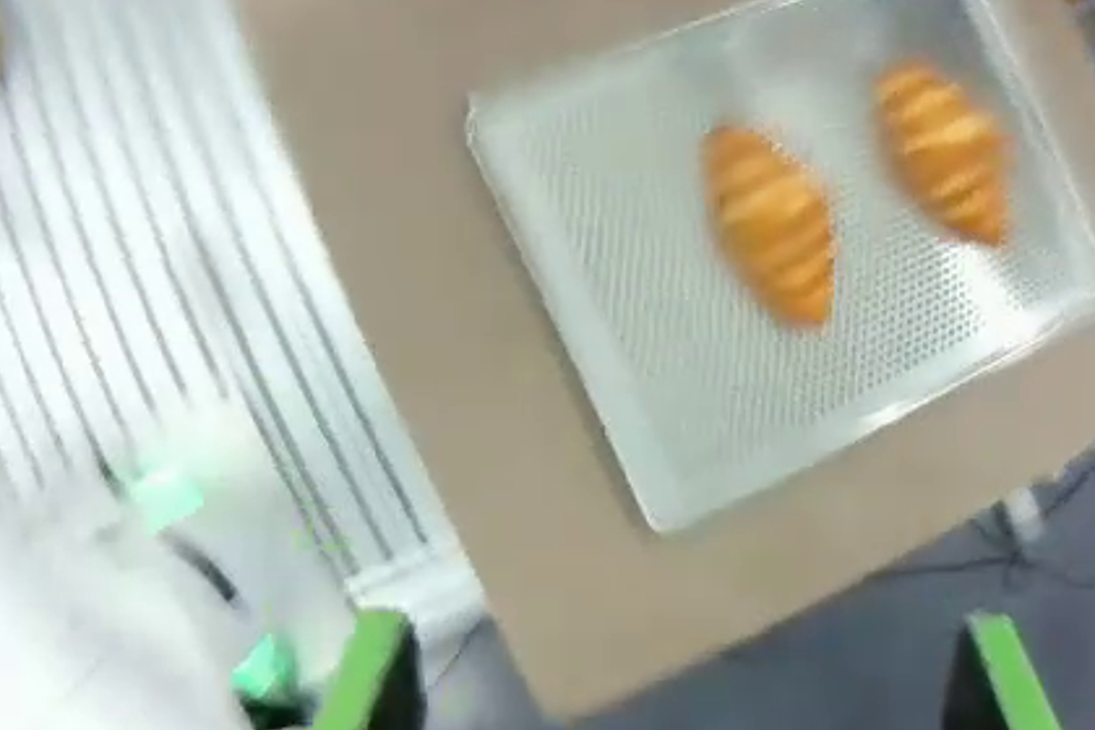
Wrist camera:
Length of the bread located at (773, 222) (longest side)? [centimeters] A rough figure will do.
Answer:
about 13 cm
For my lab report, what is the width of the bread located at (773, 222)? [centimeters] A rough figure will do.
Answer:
about 7 cm
